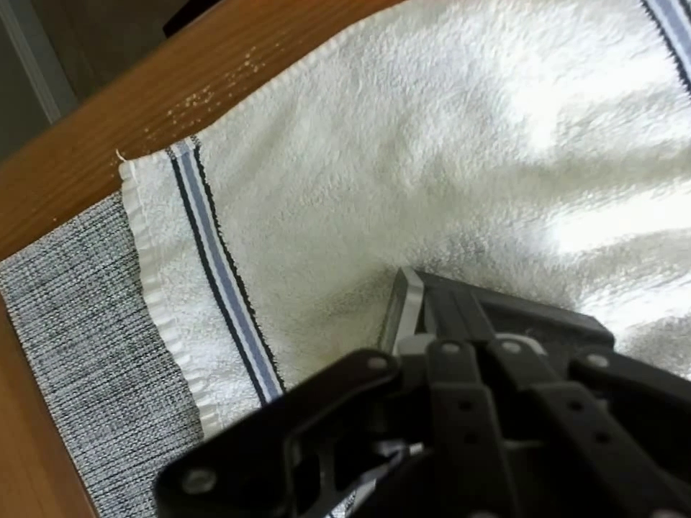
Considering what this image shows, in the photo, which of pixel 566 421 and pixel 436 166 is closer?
pixel 566 421

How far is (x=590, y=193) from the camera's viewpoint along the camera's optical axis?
0.708 ft

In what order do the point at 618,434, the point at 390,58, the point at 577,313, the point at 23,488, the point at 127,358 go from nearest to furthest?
the point at 618,434 < the point at 577,313 < the point at 390,58 < the point at 127,358 < the point at 23,488

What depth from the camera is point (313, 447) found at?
0.099m

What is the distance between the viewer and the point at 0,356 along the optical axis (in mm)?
314

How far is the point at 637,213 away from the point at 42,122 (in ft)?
3.269

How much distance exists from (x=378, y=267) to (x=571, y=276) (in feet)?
0.272

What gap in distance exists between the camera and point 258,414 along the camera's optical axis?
0.103 m

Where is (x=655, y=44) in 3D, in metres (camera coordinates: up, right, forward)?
(0.086, 0.124, 0.209)

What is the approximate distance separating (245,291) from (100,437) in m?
0.124

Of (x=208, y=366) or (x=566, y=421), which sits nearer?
(x=566, y=421)

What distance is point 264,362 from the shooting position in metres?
0.263

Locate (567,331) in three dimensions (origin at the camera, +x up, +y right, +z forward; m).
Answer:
(-0.027, 0.084, 0.197)

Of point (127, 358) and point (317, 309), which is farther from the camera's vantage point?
point (127, 358)

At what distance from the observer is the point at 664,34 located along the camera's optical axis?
209 millimetres

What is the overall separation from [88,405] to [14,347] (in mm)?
59

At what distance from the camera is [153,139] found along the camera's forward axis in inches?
11.10

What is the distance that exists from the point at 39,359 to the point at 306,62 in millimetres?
221

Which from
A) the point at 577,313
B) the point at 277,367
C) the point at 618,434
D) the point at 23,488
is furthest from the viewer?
the point at 23,488

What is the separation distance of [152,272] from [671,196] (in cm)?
24.3

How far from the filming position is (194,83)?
0.274 meters

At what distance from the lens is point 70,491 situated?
30.5cm

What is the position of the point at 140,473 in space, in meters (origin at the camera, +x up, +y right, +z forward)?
(-0.117, -0.112, 0.291)
